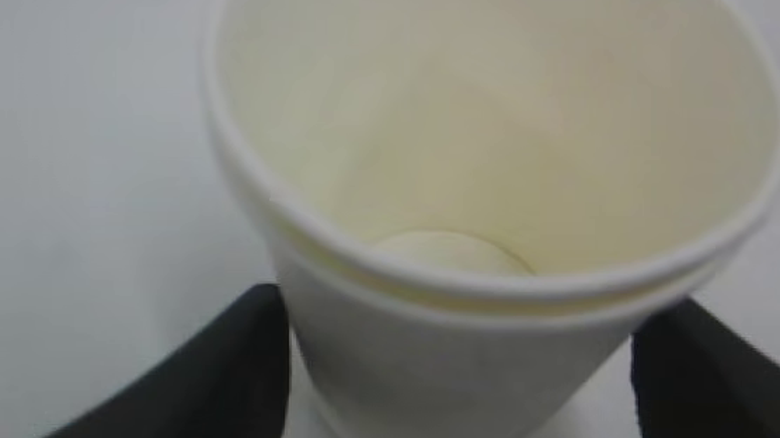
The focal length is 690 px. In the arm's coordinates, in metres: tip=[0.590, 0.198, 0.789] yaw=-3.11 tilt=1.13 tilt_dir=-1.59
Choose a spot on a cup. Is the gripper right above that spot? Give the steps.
Cup: at (490, 118)
Where the gripper would land: (442, 408)
Offset right in the image ~ 0.003 m
Offset up in the image ~ 0.040 m
Image right, in the arm's axes = (cos(yaw), sin(yaw)) = (cos(-3.11), sin(-3.11)) = (-1.000, -0.032)
Image up, in the arm's axes = (-sin(yaw), cos(yaw)) = (0.032, -1.000)
Move = offset right * image right + offset up * image up = 0.003 * (-1.000, -0.032) + 0.040 * (0.032, -1.000) = (-0.002, -0.040) m
New position = tip + move = (0.590, 0.198) + (-0.002, -0.040) = (0.588, 0.158) m
Length of the move = sqrt((-0.002)**2 + (-0.040)**2) = 0.040 m
Lined up (within 0.02 m)? 0.040 >= 0.02, so no
